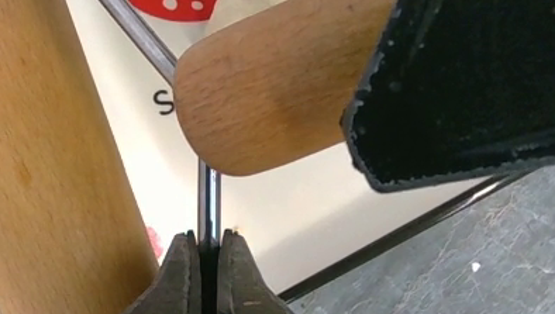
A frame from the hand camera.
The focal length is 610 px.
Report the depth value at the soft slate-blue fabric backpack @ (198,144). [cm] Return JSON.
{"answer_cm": null}
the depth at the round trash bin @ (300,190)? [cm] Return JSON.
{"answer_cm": null}
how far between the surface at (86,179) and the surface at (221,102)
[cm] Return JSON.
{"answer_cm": 4.3}
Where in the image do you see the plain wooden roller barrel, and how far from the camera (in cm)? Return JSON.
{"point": [30, 158], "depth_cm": 12.8}
